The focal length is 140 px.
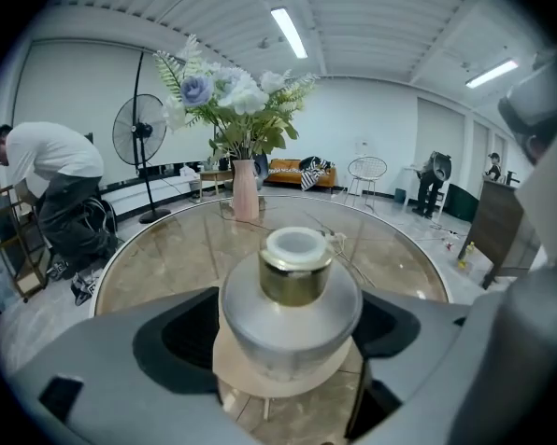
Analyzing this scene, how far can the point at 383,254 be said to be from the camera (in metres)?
0.25

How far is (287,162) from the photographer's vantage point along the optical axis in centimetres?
312.5

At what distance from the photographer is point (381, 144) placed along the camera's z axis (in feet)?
7.75

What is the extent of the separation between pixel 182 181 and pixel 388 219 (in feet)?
10.06

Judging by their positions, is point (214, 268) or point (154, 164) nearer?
point (214, 268)

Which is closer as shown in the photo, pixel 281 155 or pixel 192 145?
pixel 192 145

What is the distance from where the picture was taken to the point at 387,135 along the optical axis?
224.6 cm

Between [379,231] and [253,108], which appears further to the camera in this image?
[379,231]

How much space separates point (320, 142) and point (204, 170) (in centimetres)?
251.6

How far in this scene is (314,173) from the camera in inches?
103.37

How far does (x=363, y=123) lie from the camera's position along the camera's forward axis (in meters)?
2.35

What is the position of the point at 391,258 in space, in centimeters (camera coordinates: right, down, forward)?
(22.8, 7.5, 23.6)

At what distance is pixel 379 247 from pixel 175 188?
254.6cm

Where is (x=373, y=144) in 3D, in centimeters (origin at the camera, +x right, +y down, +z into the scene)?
(202.1, -168.0, 243.3)

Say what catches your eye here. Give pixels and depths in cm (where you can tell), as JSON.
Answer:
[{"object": "fan", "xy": [139, 132]}, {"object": "jar", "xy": [290, 308]}, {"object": "person", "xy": [45, 169]}, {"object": "table", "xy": [166, 253], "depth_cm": 26.4}]

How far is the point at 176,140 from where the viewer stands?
6.108 ft

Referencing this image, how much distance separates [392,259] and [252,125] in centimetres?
37.1

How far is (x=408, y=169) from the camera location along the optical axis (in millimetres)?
2122
